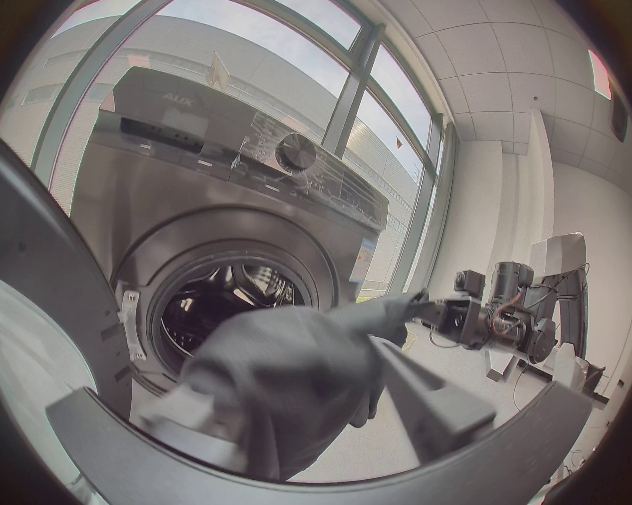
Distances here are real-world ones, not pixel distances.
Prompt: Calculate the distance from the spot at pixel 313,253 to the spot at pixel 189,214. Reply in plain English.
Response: approx 22.4cm

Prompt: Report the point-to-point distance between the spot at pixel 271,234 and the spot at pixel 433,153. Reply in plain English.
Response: It comes to 247.4cm.

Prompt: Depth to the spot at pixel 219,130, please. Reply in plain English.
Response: It's 18.1cm away.

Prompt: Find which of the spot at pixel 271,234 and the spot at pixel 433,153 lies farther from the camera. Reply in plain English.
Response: The spot at pixel 433,153 is farther.

